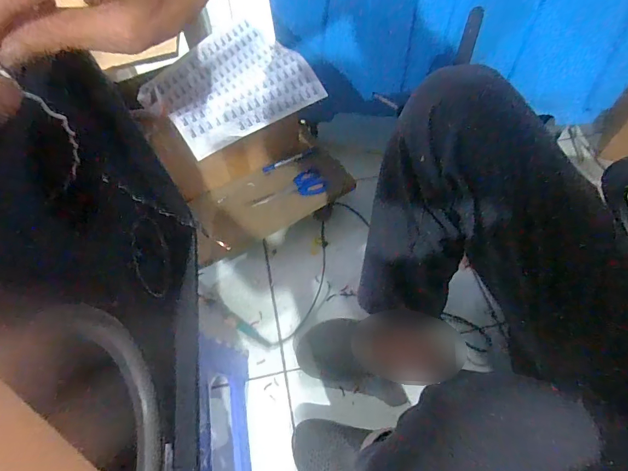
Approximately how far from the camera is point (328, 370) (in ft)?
2.195

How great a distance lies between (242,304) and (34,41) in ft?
1.971

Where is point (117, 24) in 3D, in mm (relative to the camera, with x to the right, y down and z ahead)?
(-97, -104, 187)

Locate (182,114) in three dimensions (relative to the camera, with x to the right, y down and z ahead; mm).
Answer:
(-215, -198, 620)

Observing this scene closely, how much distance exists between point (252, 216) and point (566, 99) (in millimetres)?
669

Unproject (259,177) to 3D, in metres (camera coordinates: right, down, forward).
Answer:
(-0.114, -0.121, 0.794)

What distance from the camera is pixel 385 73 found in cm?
74.1

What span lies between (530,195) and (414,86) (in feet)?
1.008

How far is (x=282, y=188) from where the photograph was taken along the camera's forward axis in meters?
0.782

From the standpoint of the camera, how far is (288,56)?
0.684 m

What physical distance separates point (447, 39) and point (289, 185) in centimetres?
39.7

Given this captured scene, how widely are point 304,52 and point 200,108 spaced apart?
0.771ft

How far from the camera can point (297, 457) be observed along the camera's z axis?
0.584 metres

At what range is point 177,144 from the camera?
0.697 metres

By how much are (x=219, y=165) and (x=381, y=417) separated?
21.75 inches

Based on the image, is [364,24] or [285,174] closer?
[364,24]

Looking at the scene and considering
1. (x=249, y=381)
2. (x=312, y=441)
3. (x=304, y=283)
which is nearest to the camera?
(x=312, y=441)

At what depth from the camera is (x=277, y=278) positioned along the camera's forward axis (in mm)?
765

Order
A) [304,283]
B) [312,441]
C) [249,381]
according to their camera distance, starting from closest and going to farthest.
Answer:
1. [312,441]
2. [249,381]
3. [304,283]

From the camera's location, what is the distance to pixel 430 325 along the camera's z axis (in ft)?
2.283

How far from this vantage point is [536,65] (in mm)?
699

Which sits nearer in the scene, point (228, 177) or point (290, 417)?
point (290, 417)

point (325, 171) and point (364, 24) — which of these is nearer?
point (364, 24)
